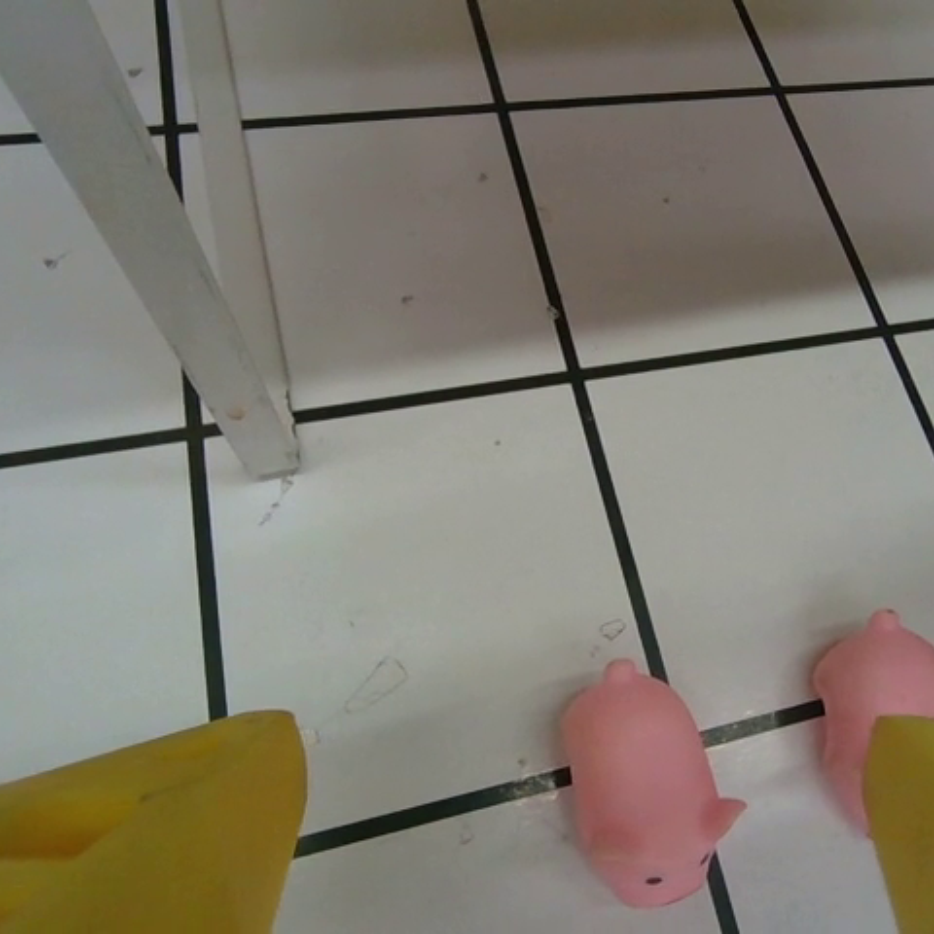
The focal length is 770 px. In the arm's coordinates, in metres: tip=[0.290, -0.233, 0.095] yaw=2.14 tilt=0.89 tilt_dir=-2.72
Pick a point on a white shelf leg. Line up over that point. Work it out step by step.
White shelf leg: at (51, 53)
Going straight down, the gripper lands at: (510, 779)
Offset right in the image ≈ -0.065 m
Offset up in the image ≈ 0.069 m
Image right, in the arm's axes = (cos(yaw), sin(yaw)) = (cos(2.14), sin(2.14)) = (-0.539, 0.842)
Image up, in the arm's axes = (-sin(yaw), cos(yaw)) = (-0.842, -0.539)
Move = offset right × image right + offset up × image up = -0.065 × (-0.539, 0.842) + 0.069 × (-0.842, -0.539) = (-0.023, -0.092) m
Target = tip + move = (0.290, -0.233) + (-0.023, -0.092) = (0.267, -0.325) m
Distance to move = √((-0.023)² + (-0.092)²) = 0.095 m
Lined up before the move (within 0.02 m)? 0.095 ≥ 0.02, so no
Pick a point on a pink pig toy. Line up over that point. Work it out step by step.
Pink pig toy: at (650, 812)
Going straight down, the gripper lands at: (510, 779)
Offset right in the image ≈ 0.025 m
Offset up in the image ≈ -0.007 m
Image right, in the arm's axes = (cos(yaw), sin(yaw)) = (cos(2.14), sin(2.14)) = (-0.539, 0.842)
Image up, in the arm's axes = (-sin(yaw), cos(yaw)) = (-0.842, -0.539)
Move = offset right × image right + offset up × image up = 0.025 × (-0.539, 0.842) + (-0.007) × (-0.842, -0.539) = (-0.008, 0.025) m
Target = tip + move = (0.290, -0.233) + (-0.008, 0.025) = (0.282, -0.208) m
Distance to move = √((-0.008)² + 0.025²) = 0.026 m
Lined up before the move (within 0.02 m)? 0.026 ≥ 0.02, so no
